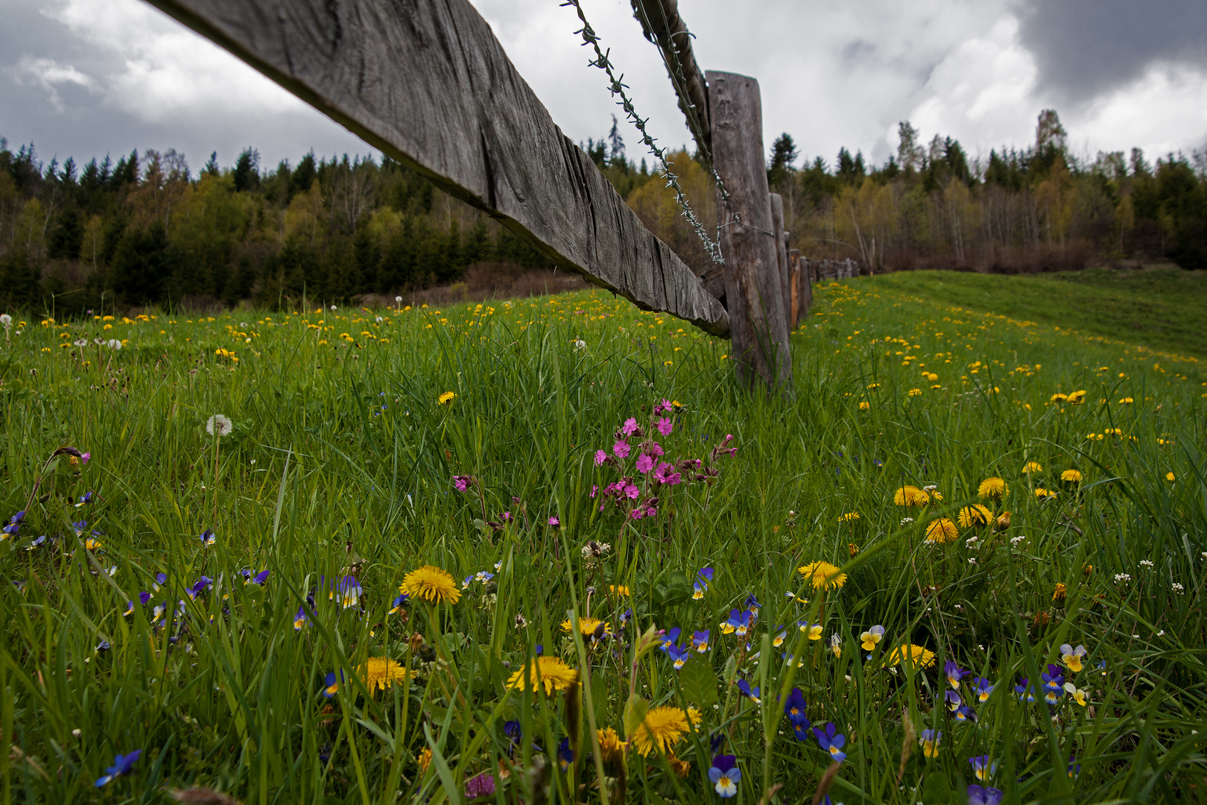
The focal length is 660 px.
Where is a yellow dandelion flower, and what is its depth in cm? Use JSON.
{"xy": [547, 674], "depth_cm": 37.8}
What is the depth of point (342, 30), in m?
0.314
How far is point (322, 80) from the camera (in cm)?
30.6
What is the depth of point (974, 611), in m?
0.541
